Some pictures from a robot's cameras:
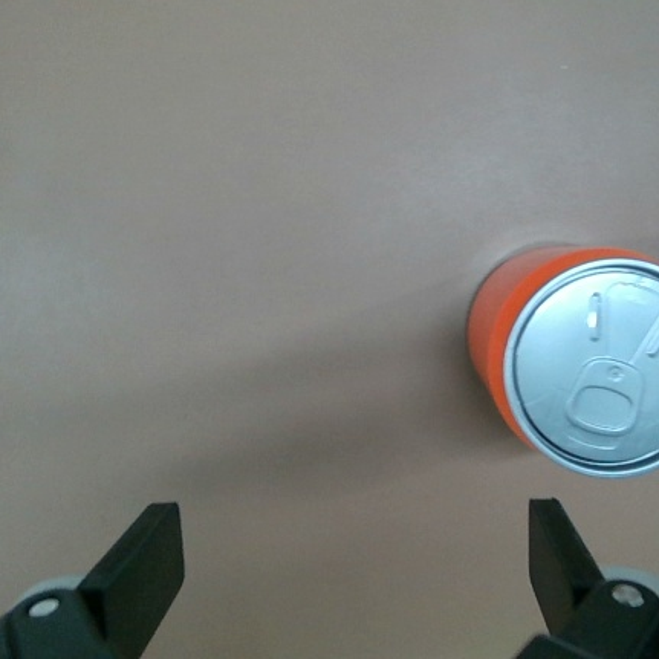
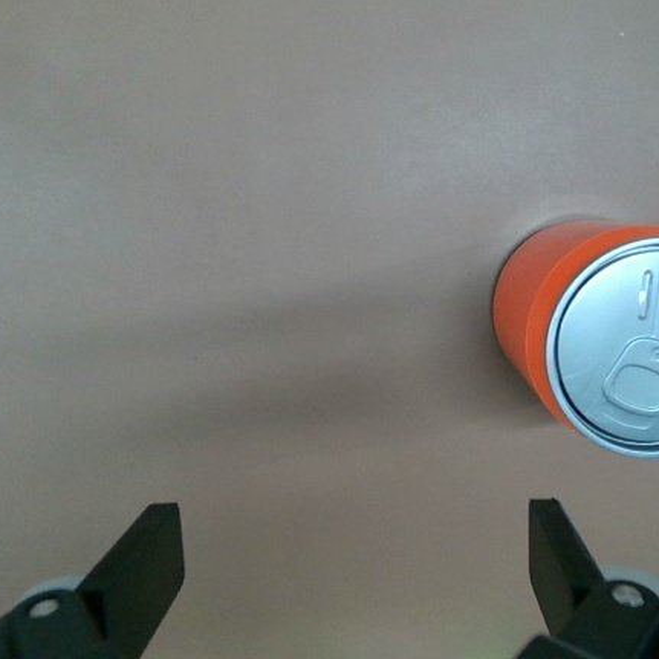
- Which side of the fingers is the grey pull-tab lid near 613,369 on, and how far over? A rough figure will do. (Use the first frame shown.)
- Around 18cm to the right.
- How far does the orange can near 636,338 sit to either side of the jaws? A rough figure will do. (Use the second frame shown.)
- 19cm to the right, more or less.
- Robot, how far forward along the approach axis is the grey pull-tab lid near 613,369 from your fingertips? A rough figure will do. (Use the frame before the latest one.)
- About 27cm, forward only.
